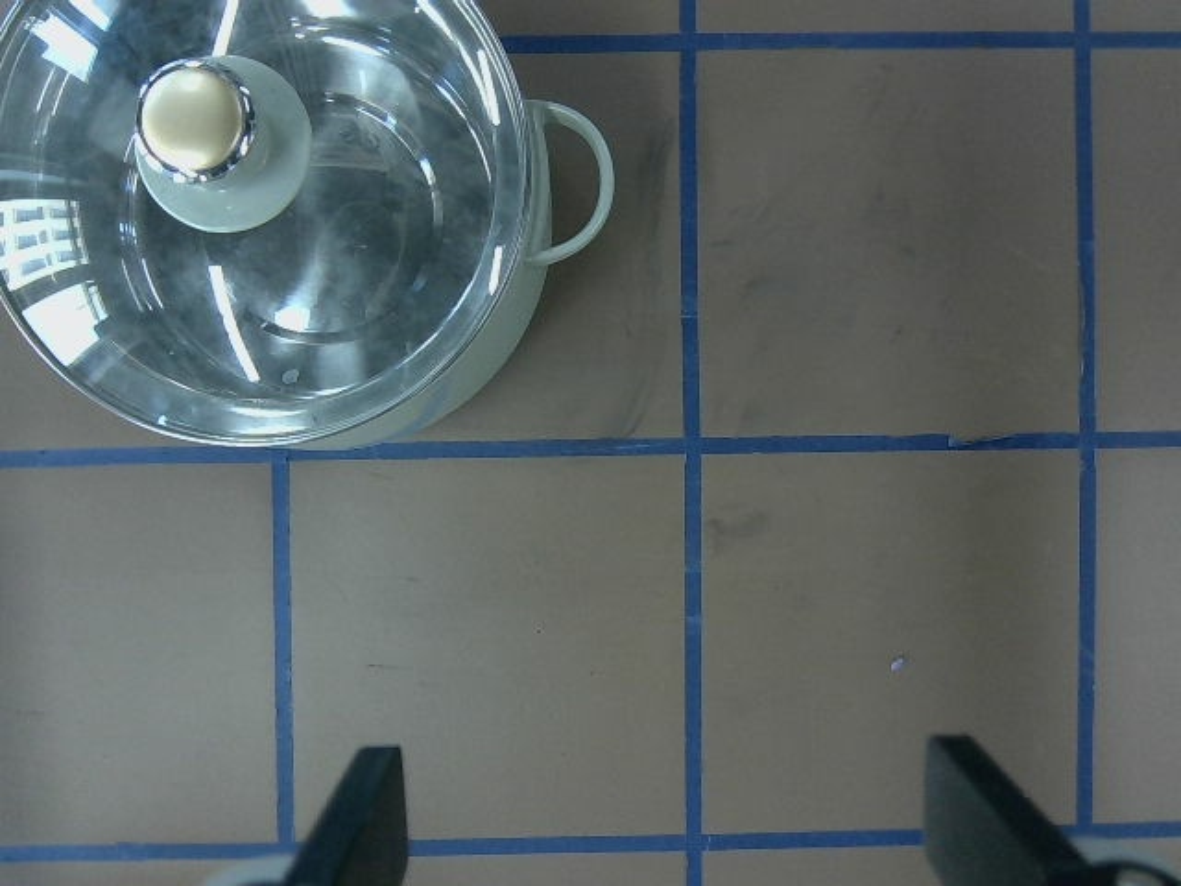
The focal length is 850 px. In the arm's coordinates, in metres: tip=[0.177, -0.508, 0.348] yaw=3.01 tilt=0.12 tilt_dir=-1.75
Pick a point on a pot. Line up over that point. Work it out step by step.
Pot: at (277, 203)
Going straight down, the gripper lands at: (614, 558)
Gap right in the picture ≈ -0.134 m
Gap up in the picture ≈ 0.160 m
Picture right, in the arm's axes = (cos(yaw), sin(yaw)) = (cos(3.01), sin(3.01)) = (-0.991, 0.131)
Picture up, in the arm's axes = (-sin(yaw), cos(yaw)) = (-0.131, -0.991)
Move = gap right × picture right + gap up × picture up = -0.134 × (-0.991, 0.131) + 0.160 × (-0.131, -0.991) = (0.112, -0.176) m
Target = tip + move = (0.177, -0.508) + (0.112, -0.176) = (0.289, -0.684) m
Length of the move = √(0.112² + (-0.176)²) = 0.209 m
Already lined up (within 0.02 m)? 0.209 ≥ 0.02, so no
